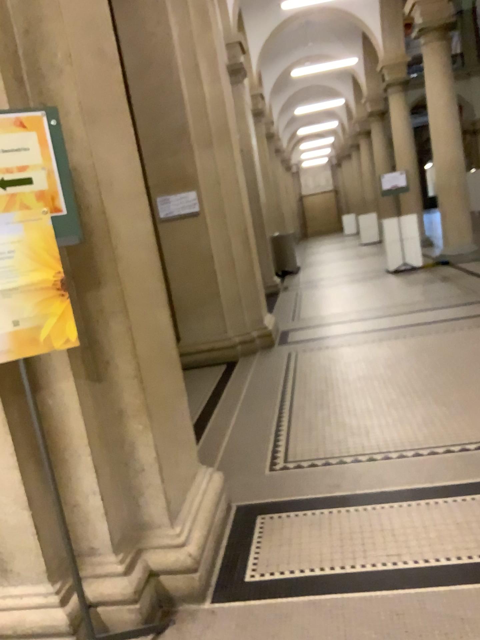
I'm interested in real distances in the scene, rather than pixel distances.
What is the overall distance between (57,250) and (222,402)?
2882 millimetres

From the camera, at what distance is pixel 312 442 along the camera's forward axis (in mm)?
3299

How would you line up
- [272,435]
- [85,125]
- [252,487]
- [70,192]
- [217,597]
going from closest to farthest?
[70,192]
[85,125]
[217,597]
[252,487]
[272,435]

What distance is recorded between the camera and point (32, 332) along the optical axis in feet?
5.25

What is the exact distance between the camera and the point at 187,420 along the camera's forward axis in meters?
2.63

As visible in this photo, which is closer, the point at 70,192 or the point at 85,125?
the point at 70,192

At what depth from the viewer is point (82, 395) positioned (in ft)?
6.29

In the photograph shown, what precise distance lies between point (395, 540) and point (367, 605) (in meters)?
0.39

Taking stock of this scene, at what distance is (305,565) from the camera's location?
2.15m

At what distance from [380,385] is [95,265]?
9.07ft

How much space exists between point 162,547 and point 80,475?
0.44m

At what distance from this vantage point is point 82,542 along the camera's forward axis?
78.7 inches

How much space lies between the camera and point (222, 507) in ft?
8.56

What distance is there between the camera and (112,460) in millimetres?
2076

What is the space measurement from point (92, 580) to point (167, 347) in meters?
0.95

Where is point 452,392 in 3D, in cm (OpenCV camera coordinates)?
(146, 51, 372)

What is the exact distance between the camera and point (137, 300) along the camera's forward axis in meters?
2.12

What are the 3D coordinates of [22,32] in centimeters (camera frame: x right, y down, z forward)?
(-74, -96, 182)

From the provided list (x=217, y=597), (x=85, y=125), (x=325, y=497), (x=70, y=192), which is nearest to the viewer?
(x=70, y=192)

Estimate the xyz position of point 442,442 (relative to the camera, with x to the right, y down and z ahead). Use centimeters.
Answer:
(112, 69, 300)

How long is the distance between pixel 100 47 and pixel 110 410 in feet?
4.57

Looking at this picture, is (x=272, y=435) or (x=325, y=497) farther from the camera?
(x=272, y=435)

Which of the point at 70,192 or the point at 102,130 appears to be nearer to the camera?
the point at 70,192
